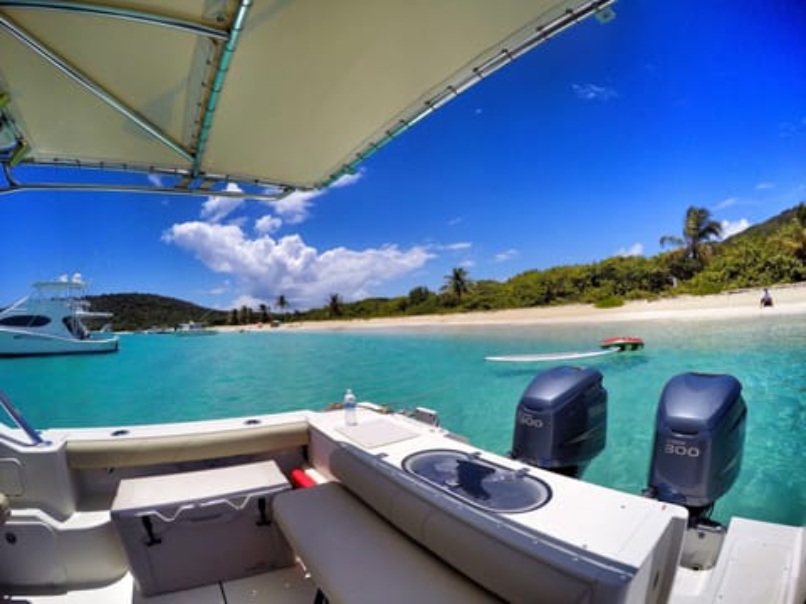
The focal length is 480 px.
Measured along its longest side, the boat hatch is about 2ft.
The distance from the storage compartment at column 200, row 525 to the black outboard motor at column 697, row 440 is 8ft.
Looking through the camera, the boat hatch is about 7ft away.
